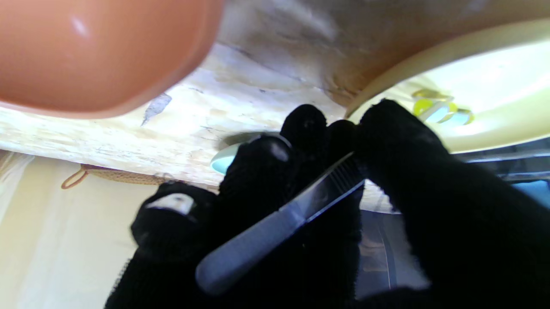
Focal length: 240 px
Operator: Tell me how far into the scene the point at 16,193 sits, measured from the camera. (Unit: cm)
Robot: 28.1 centimetres
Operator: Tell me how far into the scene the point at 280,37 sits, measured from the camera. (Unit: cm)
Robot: 8.8 centimetres
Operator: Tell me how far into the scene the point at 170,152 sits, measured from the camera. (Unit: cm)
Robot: 25.5 centimetres
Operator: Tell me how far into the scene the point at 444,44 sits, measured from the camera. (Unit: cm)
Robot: 7.4 centimetres
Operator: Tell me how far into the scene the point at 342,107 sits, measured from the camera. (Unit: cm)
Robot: 13.6 centimetres
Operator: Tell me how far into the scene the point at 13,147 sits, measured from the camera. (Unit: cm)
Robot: 27.6 centimetres
